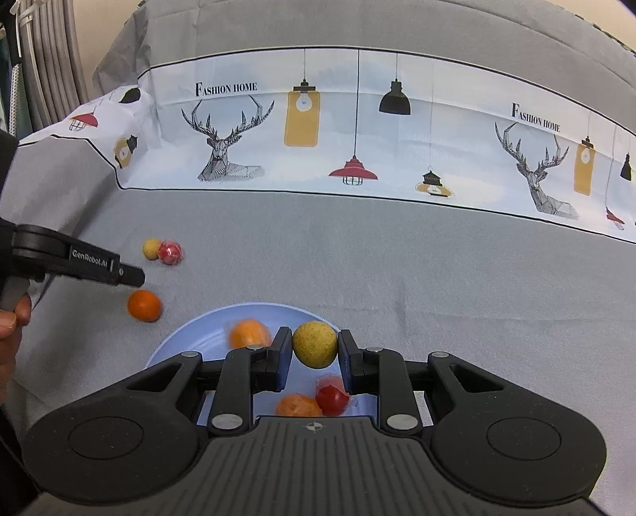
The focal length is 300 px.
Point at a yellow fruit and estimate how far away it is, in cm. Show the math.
Position in the image: (315, 343)
Endpoints: (315, 321), (315, 368)
Apparent size = 368 - 321 = 47 px
Real size ≈ 2.2 cm
Depth = focal length × real size / apparent size = 300 × 2.2 / 47 = 14.0 cm
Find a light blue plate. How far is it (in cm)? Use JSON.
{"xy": [175, 343], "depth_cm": 24.4}
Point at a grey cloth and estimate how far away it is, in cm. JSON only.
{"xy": [437, 278], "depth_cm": 31.9}
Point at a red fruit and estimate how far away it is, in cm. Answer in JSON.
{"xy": [332, 399], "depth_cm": 20.6}
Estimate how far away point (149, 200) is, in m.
0.448
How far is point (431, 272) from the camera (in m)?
0.325
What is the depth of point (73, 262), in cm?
14.0
